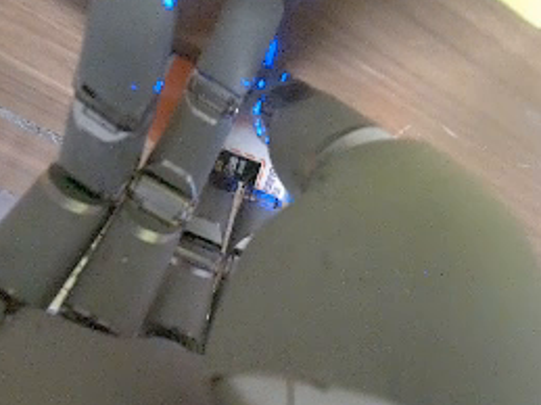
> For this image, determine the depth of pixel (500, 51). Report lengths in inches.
4.3 inches
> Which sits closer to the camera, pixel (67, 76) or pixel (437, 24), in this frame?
Pixel (437, 24)
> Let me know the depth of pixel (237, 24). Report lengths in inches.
4.2 inches
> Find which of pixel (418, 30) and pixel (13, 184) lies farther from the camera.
Pixel (13, 184)
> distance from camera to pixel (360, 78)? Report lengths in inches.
5.2 inches
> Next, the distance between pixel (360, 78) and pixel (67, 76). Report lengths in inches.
5.0 inches
